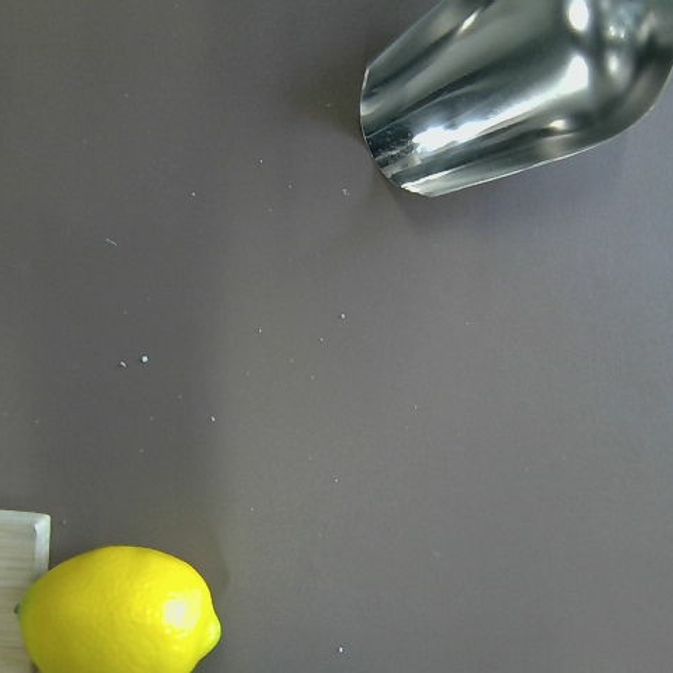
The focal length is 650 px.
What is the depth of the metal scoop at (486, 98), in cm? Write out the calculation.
Real span ~ 13.8 cm
Endpoints: (359, 98), (656, 98)
Span in pixels = 656 - 359 = 297 px
Depth = focal length * real span / span in pixels = 650 * 13.8 / 297 = 30.2 cm
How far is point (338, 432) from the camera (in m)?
0.344
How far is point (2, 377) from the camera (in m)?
0.328
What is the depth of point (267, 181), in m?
0.328
